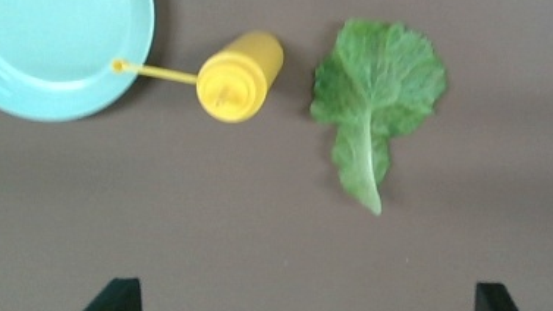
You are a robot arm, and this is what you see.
**Estimate how much forward motion is left before the fingertips draw level with the lettuce at (377, 88). In mm, please.**
350 mm from the fingertips.

**Should you shift left or right to be lined up with the lettuce at (377, 88)?**
Hmm, right.

**From what the wrist cam shows, up or down to be dead-on the lettuce at (377, 88)?**
Shift up, then it points at the lettuce at (377, 88).

